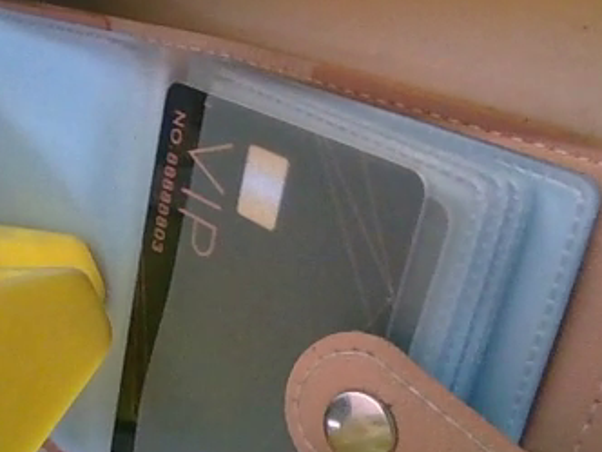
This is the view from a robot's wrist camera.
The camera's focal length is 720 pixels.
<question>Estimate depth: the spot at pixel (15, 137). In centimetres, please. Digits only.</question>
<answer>14.5</answer>
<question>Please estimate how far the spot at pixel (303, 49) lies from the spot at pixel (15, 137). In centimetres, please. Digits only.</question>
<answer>6.6</answer>
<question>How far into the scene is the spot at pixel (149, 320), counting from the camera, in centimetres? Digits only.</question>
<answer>12.6</answer>
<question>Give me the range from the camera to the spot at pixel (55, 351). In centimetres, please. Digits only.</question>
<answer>11.1</answer>
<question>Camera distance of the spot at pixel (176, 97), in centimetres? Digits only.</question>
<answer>11.6</answer>
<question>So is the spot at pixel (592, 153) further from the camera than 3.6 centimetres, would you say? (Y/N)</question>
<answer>Y</answer>
